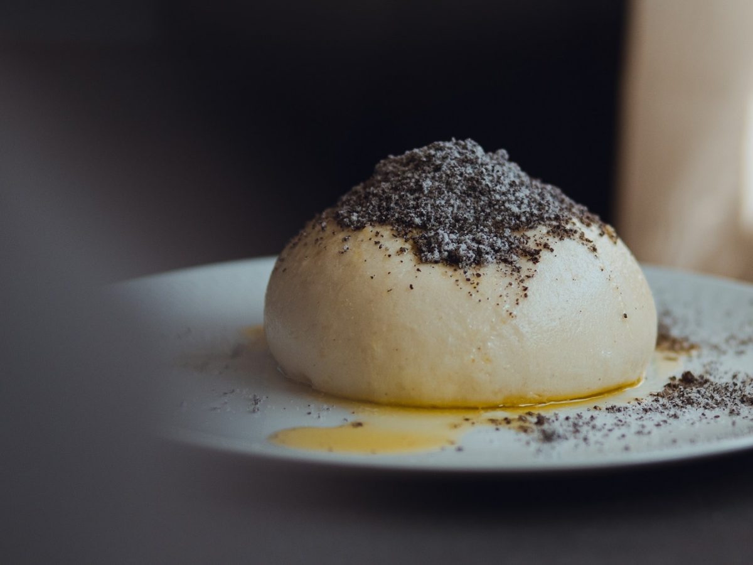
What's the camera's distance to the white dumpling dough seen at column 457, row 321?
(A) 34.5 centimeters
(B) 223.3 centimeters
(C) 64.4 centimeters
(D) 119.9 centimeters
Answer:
A
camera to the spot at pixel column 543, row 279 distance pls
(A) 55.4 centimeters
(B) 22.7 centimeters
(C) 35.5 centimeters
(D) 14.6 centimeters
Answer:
C
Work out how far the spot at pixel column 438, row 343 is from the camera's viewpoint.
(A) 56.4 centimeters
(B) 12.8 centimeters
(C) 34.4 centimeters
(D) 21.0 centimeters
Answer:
C
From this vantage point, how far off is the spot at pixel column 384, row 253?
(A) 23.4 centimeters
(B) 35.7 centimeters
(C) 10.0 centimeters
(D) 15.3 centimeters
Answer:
B
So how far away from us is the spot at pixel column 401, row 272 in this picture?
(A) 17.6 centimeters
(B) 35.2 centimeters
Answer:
B
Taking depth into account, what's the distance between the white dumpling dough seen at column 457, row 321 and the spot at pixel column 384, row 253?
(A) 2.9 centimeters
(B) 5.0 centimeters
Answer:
A
